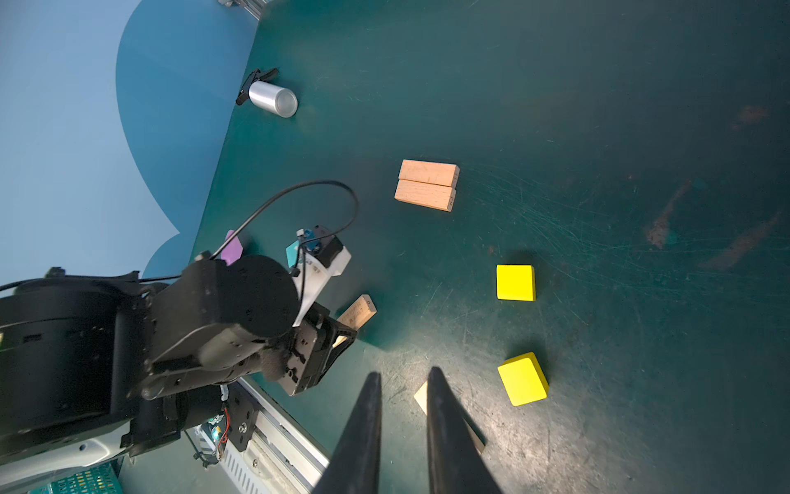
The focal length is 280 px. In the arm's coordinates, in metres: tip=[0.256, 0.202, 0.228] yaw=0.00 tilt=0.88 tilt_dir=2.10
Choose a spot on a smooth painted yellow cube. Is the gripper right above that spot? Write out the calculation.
Smooth painted yellow cube: at (515, 282)
Spot straight below the gripper: (507, 333)
Error right in the image: about 0.017 m
Error up in the image: about 0.044 m
Image right, in the arm's axes = (cos(yaw), sin(yaw)) = (cos(0.00), sin(0.00)) = (1.000, 0.000)
Image up, in the arm's axes = (-sin(yaw), cos(yaw)) = (0.000, 1.000)
Move = error right * image right + error up * image up = 0.017 * (1.000, 0.000) + 0.044 * (0.000, 1.000) = (0.017, 0.044) m
Target = tip + move = (0.256, 0.202) + (0.017, 0.044) = (0.273, 0.246) m
Length of the move = sqrt(0.017^2 + 0.044^2) = 0.047 m
Lined up (within 0.02 m)? 0.047 >= 0.02, so no
